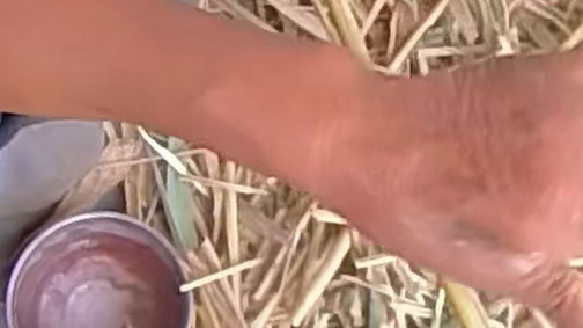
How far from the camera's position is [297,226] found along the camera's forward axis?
865mm

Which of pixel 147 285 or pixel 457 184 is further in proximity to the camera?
pixel 147 285

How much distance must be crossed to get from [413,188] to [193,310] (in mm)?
504

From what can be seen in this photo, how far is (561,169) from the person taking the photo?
343 mm

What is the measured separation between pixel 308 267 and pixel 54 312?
24.2cm

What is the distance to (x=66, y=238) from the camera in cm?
84.9

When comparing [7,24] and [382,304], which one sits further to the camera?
[382,304]

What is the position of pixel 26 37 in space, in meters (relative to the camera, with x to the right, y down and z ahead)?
(-0.106, -0.050, 0.359)

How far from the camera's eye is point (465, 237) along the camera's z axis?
0.36 meters

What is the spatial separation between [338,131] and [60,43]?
0.377ft

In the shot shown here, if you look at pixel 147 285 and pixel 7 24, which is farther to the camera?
pixel 147 285

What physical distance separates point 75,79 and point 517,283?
0.19 meters

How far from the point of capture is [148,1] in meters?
0.38

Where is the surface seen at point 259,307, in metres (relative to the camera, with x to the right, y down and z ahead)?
(-0.030, 0.130, 0.851)

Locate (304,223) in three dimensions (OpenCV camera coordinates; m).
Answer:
(0.011, 0.053, 0.855)

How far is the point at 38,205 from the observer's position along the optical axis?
0.88 metres

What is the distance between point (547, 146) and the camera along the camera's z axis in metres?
0.34

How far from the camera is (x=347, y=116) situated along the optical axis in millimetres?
359

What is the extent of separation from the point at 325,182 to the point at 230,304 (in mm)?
499

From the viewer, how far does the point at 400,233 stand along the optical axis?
14.39 inches

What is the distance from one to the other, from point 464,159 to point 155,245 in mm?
541
